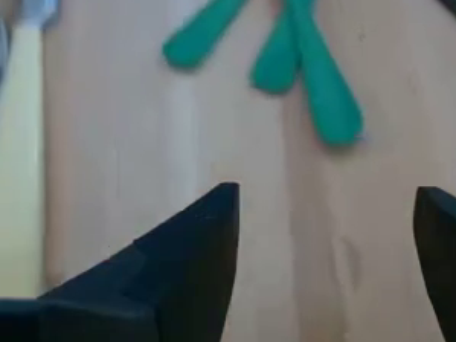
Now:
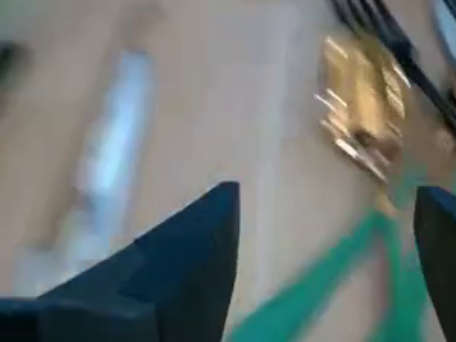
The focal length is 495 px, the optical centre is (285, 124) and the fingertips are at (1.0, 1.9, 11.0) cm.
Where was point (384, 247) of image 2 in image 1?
out of view
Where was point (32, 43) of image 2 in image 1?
out of view
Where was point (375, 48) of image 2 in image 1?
out of view
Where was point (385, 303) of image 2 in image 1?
[279, 10]
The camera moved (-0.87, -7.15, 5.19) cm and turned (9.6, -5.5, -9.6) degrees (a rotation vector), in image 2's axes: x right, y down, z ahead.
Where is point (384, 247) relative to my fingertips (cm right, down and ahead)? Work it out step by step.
Same point in image 1: out of view, so can't triangulate
Depth by eye ≈ 17.4 cm
Right of the camera = (x − centre x) × depth / focal length = (384 − 285) × 17.4 / 495 = 3.5 cm
Down from the camera = (y − centre y) × depth / focal length = (247 − 124) × 17.4 / 495 = 4.3 cm
From the fingertips = (right, down, depth) − fingertips = (3.5, 4.3, 17.4) − (1.0, 1.9, 11.0) = (2.5, 2.4, 6.4) cm
Between the fingers? no
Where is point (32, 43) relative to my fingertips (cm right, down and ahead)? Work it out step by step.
Same point in image 1: out of view, so can't triangulate
Depth by eye ≈ 23.5 cm
Right of the camera = (x − centre x) × depth / focal length = (32 − 285) × 23.5 / 495 = -12.0 cm
Down from the camera = (y − centre y) × depth / focal length = (43 − 124) × 23.5 / 495 = -3.8 cm
From the fingertips = (right, down, depth) − fingertips = (-12.0, -3.8, 23.5) − (1.0, 1.9, 11.0) = (-13.0, -5.7, 12.5) cm
Between the fingers? no
